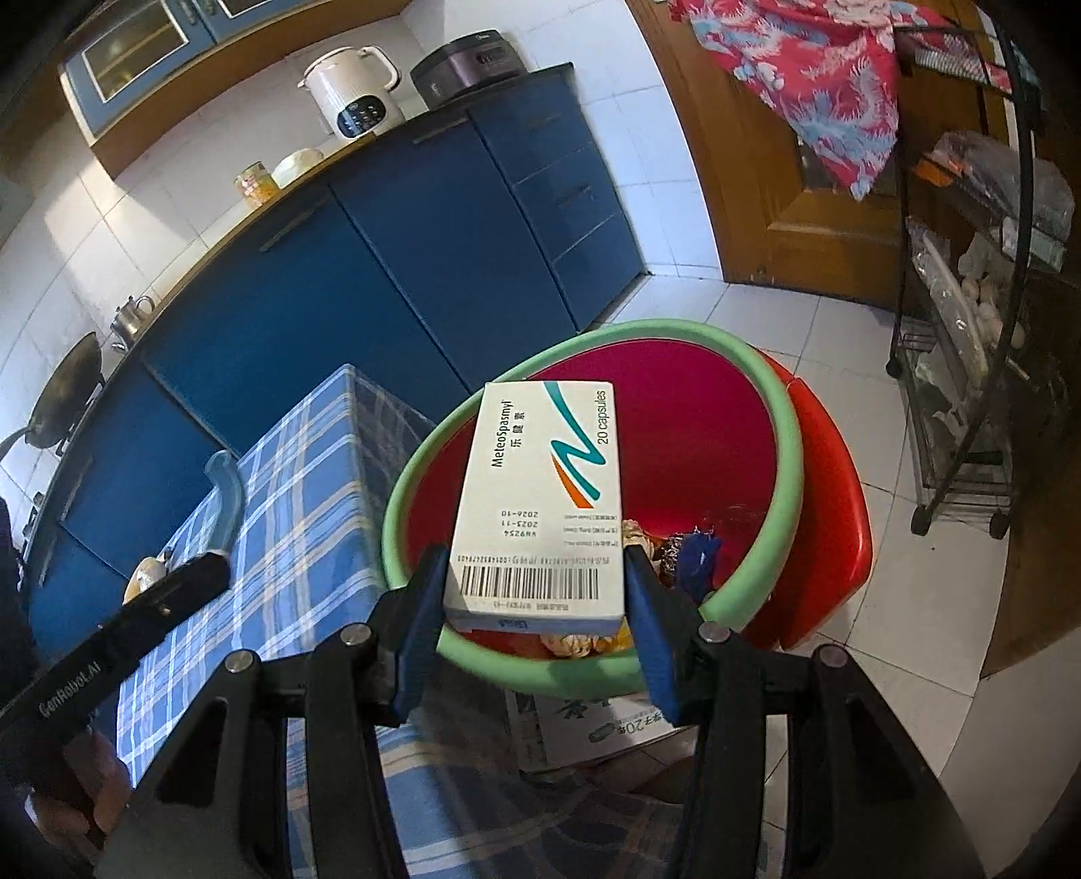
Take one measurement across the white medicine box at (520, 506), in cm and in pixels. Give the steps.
Actual size ≈ 4.8 cm
Endpoints: (459, 505), (621, 508)
Apparent size = √((621 − 459)² + (508 − 505)²) = 162 px
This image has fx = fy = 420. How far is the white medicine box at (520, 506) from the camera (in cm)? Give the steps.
Depth = focal length × actual size ÷ apparent size = 420 × 4.8 ÷ 162 = 12.4 cm
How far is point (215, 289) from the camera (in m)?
0.519
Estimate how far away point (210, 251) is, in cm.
48.8
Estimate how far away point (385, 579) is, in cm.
21.6
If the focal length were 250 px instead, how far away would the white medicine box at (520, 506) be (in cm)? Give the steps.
Depth = focal length × actual size ÷ apparent size = 250 × 4.8 ÷ 162 = 7.4 cm
